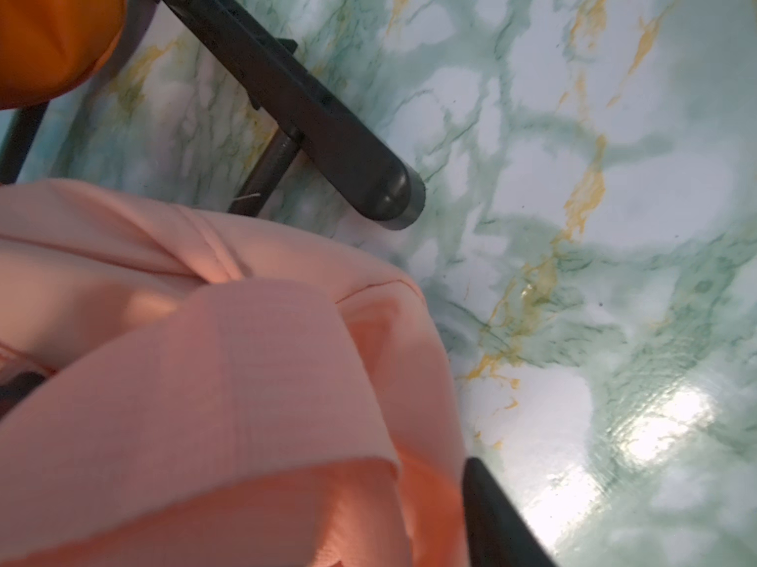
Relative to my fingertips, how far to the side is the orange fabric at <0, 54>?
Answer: Left by 18.5 centimetres.
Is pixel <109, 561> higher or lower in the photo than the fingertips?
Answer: Lower.
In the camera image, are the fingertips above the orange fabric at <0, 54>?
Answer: No.
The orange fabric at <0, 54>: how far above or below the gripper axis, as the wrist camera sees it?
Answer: Up by 11.1 centimetres.
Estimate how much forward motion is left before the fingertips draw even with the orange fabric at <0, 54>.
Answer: 12.8 centimetres.
